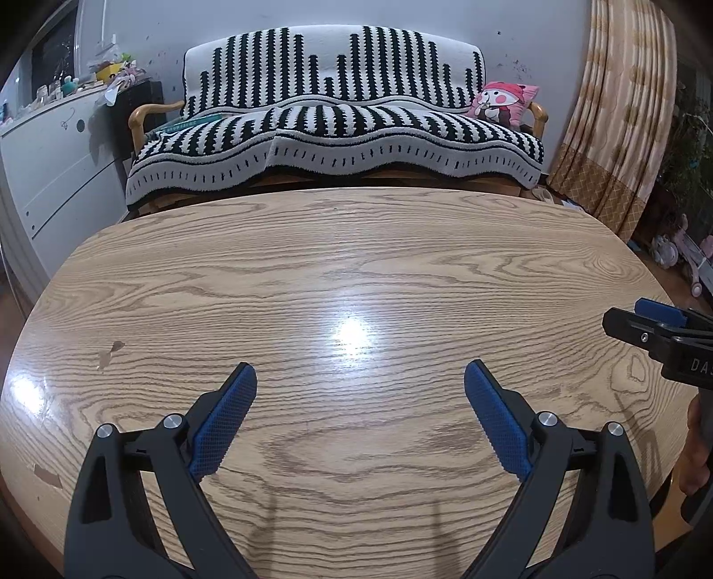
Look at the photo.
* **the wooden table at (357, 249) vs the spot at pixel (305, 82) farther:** The spot at pixel (305, 82)
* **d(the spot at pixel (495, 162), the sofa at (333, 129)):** 60.6 cm
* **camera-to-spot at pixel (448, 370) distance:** 20.1 cm
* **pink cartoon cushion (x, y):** (501, 104)
